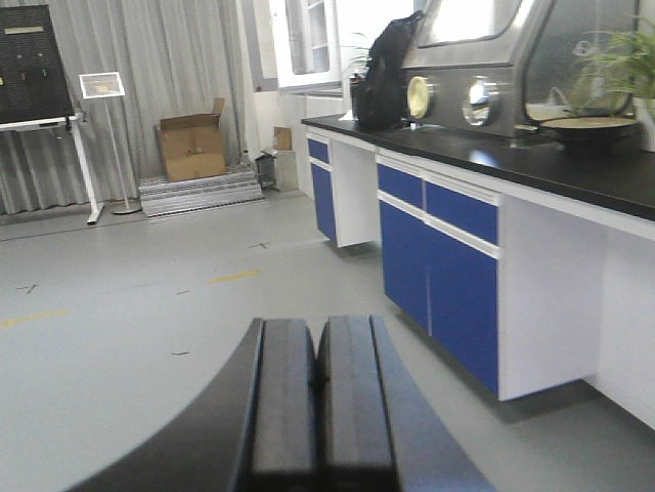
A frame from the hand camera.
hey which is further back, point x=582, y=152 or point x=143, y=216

point x=143, y=216

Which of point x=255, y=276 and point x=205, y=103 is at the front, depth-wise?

point x=255, y=276

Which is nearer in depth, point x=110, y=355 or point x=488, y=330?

point x=488, y=330

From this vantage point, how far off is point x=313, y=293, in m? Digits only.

2.41

